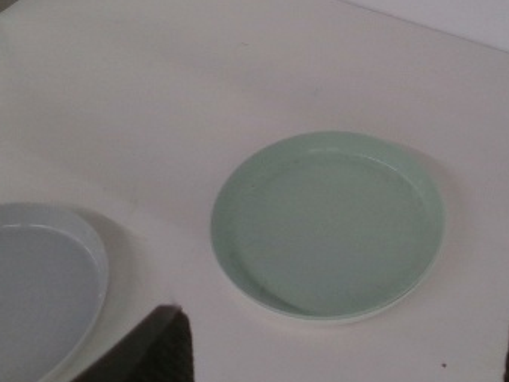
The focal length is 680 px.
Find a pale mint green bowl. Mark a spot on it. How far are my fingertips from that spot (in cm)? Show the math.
Where the fingertips would meet: at (346, 356), depth ≈ 11.9 cm
Pale mint green bowl: at (330, 221), depth ≈ 55.3 cm
Forward = object depth − fingertip depth = 55.3 − 11.9 = 43.4 cm
Right of the fingertips ≈ 1.4 cm
Down from the fingertips ≈ 0.7 cm
Total distance = √(forward² + right² + down²) = √(43.4² + 1.4² + 0.7²) = 43.4 cm
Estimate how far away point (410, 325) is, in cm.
48.7
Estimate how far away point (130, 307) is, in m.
0.517
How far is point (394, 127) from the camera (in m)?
0.621
